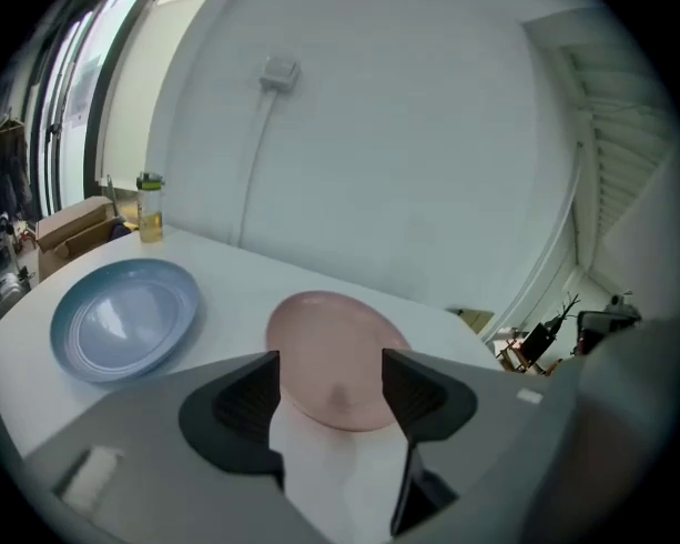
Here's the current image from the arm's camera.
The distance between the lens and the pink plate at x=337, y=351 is 27.4 cm.
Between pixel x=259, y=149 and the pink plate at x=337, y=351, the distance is 53.0 cm.
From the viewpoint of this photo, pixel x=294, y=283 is 41.6 cm away.
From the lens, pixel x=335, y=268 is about 60.0 cm away.
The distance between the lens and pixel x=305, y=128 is 36.4 cm.
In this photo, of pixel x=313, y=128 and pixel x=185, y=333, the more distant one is pixel x=313, y=128.
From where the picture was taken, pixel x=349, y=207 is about 49.9 cm away.
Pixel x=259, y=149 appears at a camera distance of 37.0 cm.
